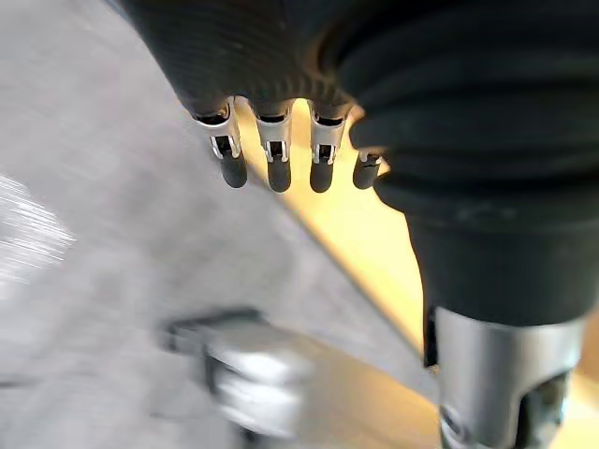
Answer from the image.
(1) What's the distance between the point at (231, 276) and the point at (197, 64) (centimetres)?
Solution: roughly 47.3 cm
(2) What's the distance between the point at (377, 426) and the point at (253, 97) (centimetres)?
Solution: roughly 18.9 cm
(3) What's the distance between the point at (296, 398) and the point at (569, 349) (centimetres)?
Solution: roughly 17.3 cm
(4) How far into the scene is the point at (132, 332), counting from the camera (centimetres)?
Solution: roughly 46.5 cm
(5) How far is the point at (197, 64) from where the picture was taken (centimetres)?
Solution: roughly 7.3 cm
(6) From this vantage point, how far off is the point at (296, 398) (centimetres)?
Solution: roughly 19.5 cm
